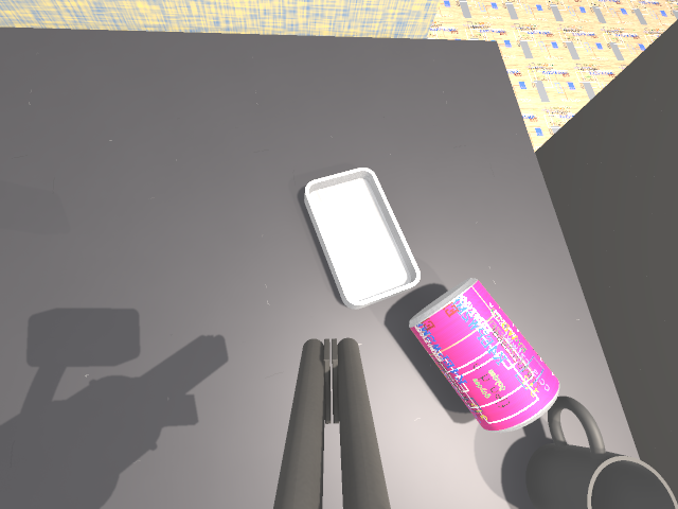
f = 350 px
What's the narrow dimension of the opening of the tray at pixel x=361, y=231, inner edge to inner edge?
~7.1 centimetres
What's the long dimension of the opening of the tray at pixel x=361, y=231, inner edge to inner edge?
~12.9 centimetres
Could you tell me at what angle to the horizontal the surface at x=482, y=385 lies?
~48 deg
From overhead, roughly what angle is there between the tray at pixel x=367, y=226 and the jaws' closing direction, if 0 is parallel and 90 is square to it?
~70 deg
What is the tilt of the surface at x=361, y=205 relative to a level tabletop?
~0 deg
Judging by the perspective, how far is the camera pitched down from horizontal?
~69 deg
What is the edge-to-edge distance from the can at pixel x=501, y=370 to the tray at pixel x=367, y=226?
~2.3 centimetres
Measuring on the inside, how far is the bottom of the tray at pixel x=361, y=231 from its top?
~1.6 centimetres
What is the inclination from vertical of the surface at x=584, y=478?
~0 deg
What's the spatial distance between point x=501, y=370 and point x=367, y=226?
~18.2 centimetres
